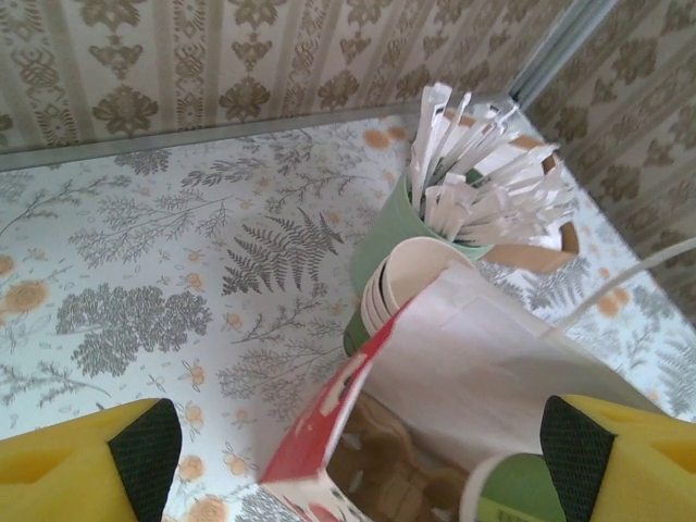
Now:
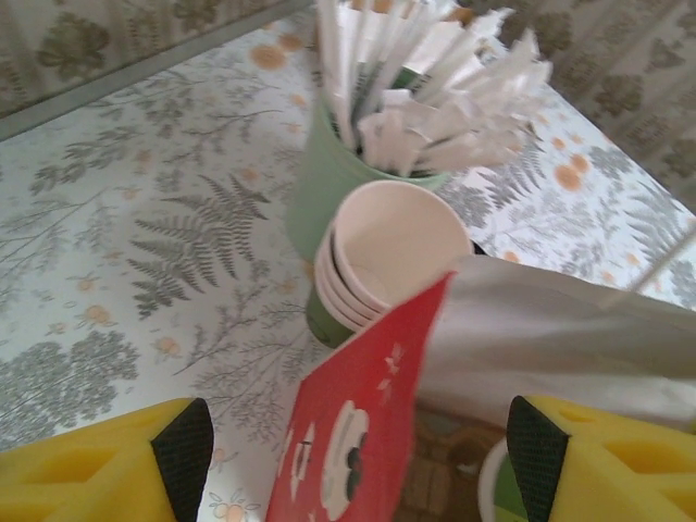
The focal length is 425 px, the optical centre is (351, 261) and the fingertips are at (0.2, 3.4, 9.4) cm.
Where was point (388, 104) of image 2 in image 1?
[448, 182]
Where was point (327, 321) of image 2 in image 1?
[361, 336]
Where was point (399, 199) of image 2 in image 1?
[439, 256]
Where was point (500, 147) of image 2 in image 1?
[523, 235]
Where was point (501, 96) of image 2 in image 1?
[534, 200]
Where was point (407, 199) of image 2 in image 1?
[444, 257]
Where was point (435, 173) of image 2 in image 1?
[474, 245]
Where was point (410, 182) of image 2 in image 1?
[452, 245]
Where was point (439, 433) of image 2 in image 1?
[422, 465]
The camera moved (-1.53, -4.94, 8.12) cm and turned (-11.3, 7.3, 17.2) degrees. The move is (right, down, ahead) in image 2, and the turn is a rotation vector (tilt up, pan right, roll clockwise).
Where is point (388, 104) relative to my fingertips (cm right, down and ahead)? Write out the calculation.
Same point in image 1: (448, 182)
Lens distortion: small
With the camera's turn undone = (448, 182) rotated by (11.3, -7.3, -17.2) degrees = (356, 75)
Parallax in x = 356 - 388 = -32 px
Pixels from centre = 356 - 351 = 5 px
Depth = (focal length * move right - pixels from centre * move ahead) / parallax = (425 * (-1.53) - 5 * 8.12) / (-32) = (-650.25 - 40.6) / (-32) = -690.85 / (-32) = 21.6 cm
Right of the camera = (x - centre x) * depth / focal length = (388 - 351) * 21.6 / 425 = 1.9 cm
Down from the camera = (y - centre y) * depth / focal length = (104 - 261) * 21.6 / 425 = -8.0 cm
Offset = (right, down, depth) - fingertips = (1.9, -8.0, 21.6) - (0.2, 3.4, 9.4) = (1.7, -11.4, 12.2) cm
Between the fingers? no
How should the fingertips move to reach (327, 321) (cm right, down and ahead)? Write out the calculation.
Same point in image 1: (361, 336)
Lens distortion: small
With the camera's turn undone = (361, 336) rotated by (11.3, -7.3, -17.2) degrees = (317, 254)
Parallax in y = 254 - 321 = -67 px
Pixels from centre = 254 - 261 = -7 px
Depth = (focal length * move down - pixels from centre * move ahead) / parallax = (425 * (-4.94) - (-7) * 8.12) / (-67) = (-2099.5 - (-56.84)) / (-67) = -2042.66 / (-67) = 30.5 cm
Right of the camera = (x - centre x) * depth / focal length = (327 - 351) * 30.5 / 425 = -1.7 cm
Down from the camera = (y - centre y) * depth / focal length = (321 - 261) * 30.5 / 425 = 4.3 cm
Offset = (right, down, depth) - fingertips = (-1.7, 4.3, 30.5) - (0.2, 3.4, 9.4) = (-1.9, 0.9, 21.1) cm
Between the fingers? no
